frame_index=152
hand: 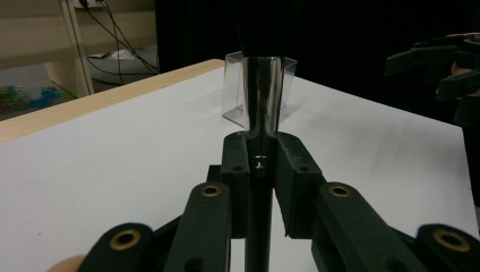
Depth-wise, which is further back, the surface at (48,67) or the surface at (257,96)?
The surface at (48,67).
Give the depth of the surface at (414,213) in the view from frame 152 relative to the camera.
282mm.
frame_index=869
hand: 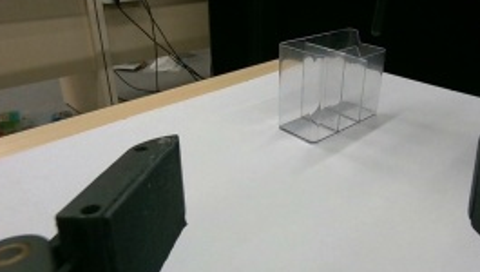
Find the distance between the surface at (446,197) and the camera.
333mm.
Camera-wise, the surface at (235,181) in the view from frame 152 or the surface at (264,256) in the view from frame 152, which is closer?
The surface at (235,181) in the view from frame 152.
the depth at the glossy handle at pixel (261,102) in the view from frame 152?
83mm.
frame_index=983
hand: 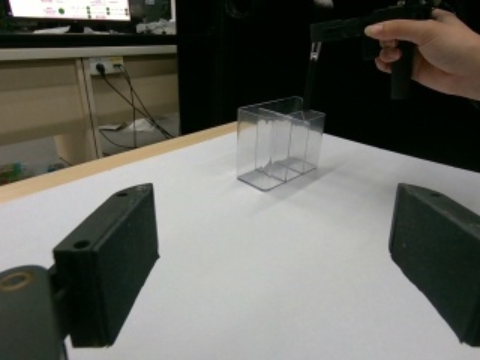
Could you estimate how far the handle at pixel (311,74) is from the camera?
461mm.
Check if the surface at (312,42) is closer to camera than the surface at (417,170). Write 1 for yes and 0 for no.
1
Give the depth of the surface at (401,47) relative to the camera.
388mm.
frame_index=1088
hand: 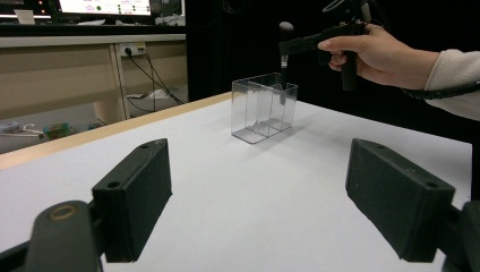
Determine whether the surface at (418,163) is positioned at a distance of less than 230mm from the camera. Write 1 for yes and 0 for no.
0
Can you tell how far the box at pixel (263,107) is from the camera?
420mm.
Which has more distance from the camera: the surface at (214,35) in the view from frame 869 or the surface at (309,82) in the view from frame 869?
The surface at (214,35) in the view from frame 869.
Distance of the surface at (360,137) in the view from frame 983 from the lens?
1128mm.
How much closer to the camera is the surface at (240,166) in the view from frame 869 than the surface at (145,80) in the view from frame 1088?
1300mm.
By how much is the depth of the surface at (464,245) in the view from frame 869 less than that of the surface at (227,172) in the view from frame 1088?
77mm.
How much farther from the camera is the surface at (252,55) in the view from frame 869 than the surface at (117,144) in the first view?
1295mm.
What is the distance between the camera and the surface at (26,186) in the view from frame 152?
250mm.
